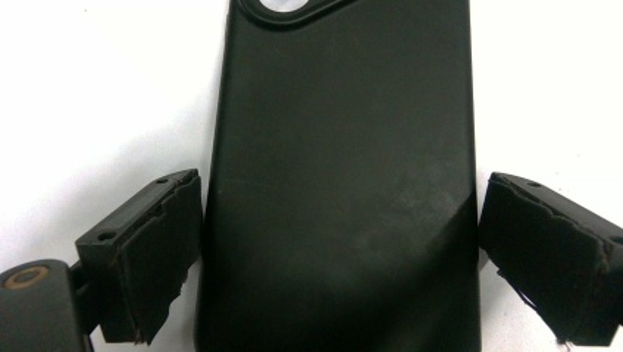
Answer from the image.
Depth to pixel (356,163), please. Use cm. No need to be exact. Say it as you would aloud.
Nine centimetres
Which one is more in the foreground, pixel (177,82) or pixel (253,112)?
Pixel (253,112)
Is it the case that pixel (140,52) is closer to the camera than pixel (263,197)? Answer yes or no.
No
What's the distance to pixel (22,239) from the camera position? Use cm. No need to be exact. Say it as you would aloud.
Ten centimetres
Please estimate how far pixel (22,239) lies from pixel (356,163). Use cm. No need to be exact. Say it as you would aloud.
Eleven centimetres
